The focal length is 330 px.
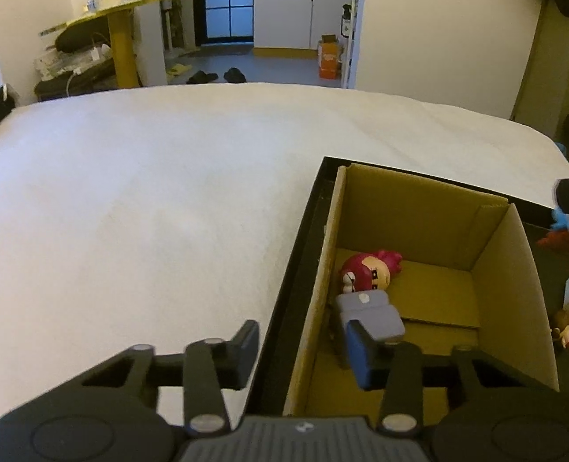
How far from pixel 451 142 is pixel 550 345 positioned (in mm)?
458

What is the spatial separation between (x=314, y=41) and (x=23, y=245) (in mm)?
2669

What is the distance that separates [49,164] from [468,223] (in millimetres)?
638

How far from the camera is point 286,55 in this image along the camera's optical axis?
2.494m

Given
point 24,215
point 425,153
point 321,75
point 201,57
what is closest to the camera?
point 24,215

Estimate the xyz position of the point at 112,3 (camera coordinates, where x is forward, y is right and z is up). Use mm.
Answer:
(593, -444, 582)

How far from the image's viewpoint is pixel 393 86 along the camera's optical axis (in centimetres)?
147.4

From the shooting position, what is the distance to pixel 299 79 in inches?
80.26

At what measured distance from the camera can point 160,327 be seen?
25.8 centimetres

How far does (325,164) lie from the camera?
1.239ft

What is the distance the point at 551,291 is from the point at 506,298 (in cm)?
14.4

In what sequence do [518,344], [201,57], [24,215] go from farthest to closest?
[201,57] → [24,215] → [518,344]

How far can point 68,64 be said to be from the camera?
116.3 centimetres

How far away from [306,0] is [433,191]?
2619 mm

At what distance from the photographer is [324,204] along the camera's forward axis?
0.359 m

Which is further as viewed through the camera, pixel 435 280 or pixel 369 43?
pixel 369 43

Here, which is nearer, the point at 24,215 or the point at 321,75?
the point at 24,215

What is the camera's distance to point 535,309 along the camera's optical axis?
164 mm

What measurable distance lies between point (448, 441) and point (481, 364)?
0.040 m

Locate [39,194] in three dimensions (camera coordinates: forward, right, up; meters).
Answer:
(0.405, -0.386, 0.063)

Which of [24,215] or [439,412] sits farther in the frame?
[24,215]

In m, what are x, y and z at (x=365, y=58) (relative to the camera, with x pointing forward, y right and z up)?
(1.402, 0.382, 0.846)

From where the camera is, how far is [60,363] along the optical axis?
22.5 centimetres
